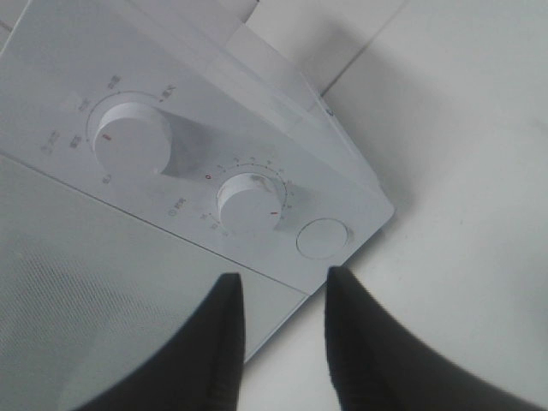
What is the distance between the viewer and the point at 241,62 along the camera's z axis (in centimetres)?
29.4

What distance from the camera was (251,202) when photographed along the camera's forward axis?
240mm

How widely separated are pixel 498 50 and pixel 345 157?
0.134 metres

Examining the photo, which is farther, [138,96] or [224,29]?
[224,29]

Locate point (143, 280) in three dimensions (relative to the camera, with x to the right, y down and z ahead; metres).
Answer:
(-0.085, 0.059, 0.279)

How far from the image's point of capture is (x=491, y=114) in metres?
0.282

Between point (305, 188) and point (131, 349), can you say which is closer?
point (305, 188)

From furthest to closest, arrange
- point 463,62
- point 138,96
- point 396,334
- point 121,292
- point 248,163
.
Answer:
point 463,62 → point 121,292 → point 248,163 → point 138,96 → point 396,334

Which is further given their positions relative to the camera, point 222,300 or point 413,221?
point 413,221

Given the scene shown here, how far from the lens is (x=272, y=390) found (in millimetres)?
326

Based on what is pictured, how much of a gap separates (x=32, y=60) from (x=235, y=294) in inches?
6.40

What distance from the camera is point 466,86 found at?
1.035 ft

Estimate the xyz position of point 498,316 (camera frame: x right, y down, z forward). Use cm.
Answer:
(11.0, 6.2, 21.2)

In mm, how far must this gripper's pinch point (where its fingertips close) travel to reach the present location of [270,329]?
221

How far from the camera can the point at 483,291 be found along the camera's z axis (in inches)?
8.85

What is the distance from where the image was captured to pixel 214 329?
8.6cm

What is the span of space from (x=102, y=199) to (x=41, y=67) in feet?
0.248

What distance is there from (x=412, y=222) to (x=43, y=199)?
0.743 feet

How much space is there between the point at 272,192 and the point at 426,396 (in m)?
0.184

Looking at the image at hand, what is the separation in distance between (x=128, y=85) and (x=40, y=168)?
0.217 ft

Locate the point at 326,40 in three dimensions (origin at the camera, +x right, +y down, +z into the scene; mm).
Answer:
(69, -197, 568)

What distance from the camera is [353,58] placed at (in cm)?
48.0

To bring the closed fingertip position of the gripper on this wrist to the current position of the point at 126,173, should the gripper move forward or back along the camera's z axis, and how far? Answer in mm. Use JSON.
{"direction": "forward", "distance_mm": 102}

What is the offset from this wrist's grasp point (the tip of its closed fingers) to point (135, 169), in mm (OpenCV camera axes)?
(-75, -49, 102)

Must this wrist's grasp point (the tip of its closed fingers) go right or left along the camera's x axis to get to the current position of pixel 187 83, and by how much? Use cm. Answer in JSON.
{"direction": "left", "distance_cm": 4.9}

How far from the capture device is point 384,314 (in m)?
0.090

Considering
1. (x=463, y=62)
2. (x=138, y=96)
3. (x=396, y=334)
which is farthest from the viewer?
(x=463, y=62)
